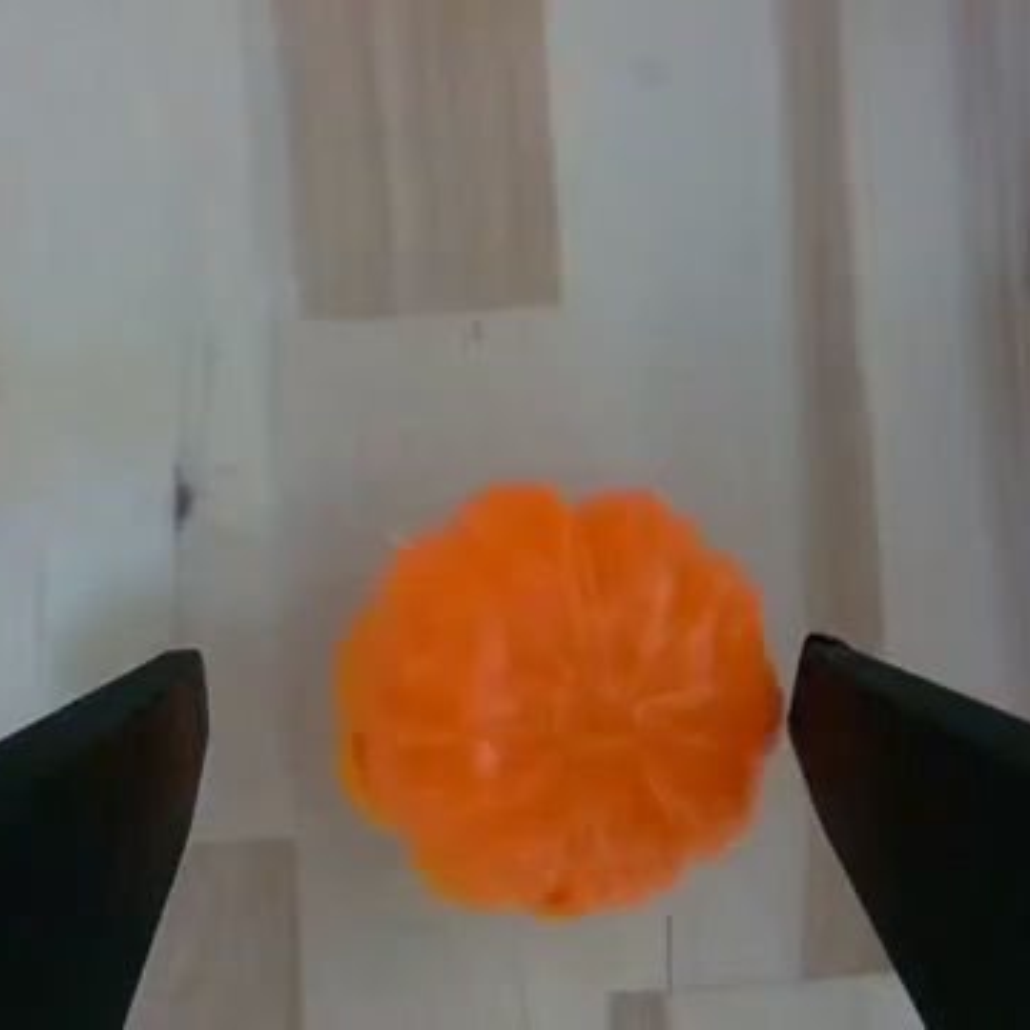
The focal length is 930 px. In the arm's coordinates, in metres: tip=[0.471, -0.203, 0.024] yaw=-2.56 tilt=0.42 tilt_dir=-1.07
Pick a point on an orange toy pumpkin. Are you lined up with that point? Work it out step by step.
Orange toy pumpkin: pixel (559, 688)
Spot straight below the gripper: (492, 686)
Error right in the picture ≈ 0.006 m
Error up in the picture ≈ 0.001 m
Picture right, in the arm's axes = (cos(yaw), sin(yaw)) = (cos(-2.56), sin(-2.56)) = (-0.836, -0.549)
Picture up, in the arm's axes = (-sin(yaw), cos(yaw)) = (0.549, -0.836)
Move = error right · picture right + error up · picture up = 0.006 · (-0.836, -0.549) + 0.001 · (0.549, -0.836) = (-0.004, -0.004) m
Goal = tip + move = (0.471, -0.203) + (-0.004, -0.004) = (0.467, -0.207) m
Distance to move = √((-0.004)² + (-0.004)²) = 0.006 m
Lined up (within 0.02 m)? 0.006 < 0.02, so yes
